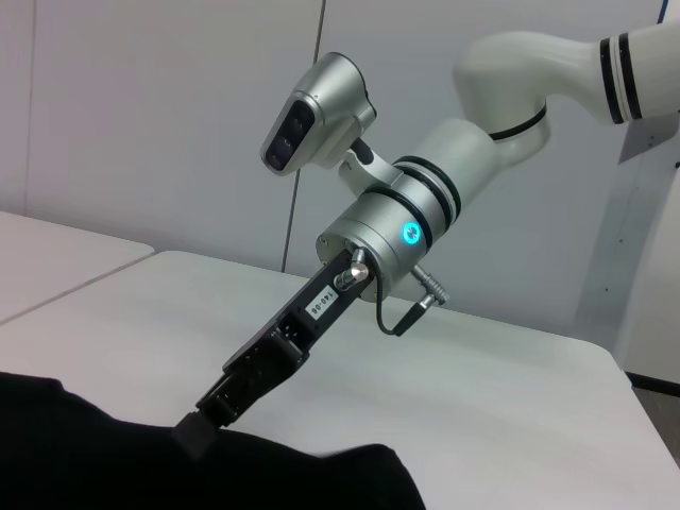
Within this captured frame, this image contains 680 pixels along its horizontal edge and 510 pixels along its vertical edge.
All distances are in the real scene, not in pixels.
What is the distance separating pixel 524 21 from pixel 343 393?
19.42 inches

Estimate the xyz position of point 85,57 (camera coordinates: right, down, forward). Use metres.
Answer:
(-0.317, -0.258, 0.839)

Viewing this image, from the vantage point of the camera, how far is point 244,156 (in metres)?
0.847

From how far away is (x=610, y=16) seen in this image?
2.444ft

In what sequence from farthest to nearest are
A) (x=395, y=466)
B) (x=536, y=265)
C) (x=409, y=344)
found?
(x=536, y=265), (x=409, y=344), (x=395, y=466)

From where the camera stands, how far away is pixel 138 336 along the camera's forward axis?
0.581 m

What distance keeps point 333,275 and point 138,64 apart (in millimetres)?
569

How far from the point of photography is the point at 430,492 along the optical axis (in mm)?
427

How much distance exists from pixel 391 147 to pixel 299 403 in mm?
409

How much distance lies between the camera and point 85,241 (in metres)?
0.822

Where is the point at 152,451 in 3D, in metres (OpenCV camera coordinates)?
(-0.110, 0.117, 0.396)

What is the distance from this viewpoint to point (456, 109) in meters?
0.792

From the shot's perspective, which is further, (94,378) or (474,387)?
(474,387)

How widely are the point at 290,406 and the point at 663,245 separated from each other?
6.137ft

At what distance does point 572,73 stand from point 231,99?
0.479 metres

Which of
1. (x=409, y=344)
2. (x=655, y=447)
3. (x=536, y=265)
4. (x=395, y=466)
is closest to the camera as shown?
(x=395, y=466)

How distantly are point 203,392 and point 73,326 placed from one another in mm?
155

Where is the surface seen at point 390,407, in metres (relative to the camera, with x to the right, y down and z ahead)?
(0.047, 0.123, 0.532)

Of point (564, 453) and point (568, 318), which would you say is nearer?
point (564, 453)

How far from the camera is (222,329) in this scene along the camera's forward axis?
2.056ft

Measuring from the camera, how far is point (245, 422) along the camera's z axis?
472mm

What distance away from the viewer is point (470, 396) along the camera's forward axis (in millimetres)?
579
